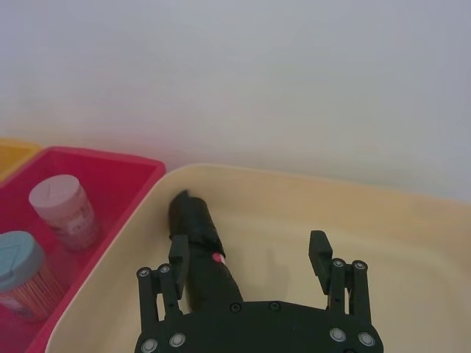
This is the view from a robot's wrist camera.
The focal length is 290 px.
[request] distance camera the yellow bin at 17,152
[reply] 38.3 cm
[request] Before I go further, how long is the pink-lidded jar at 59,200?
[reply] 8.8 cm
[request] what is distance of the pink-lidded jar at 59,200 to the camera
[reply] 28.5 cm
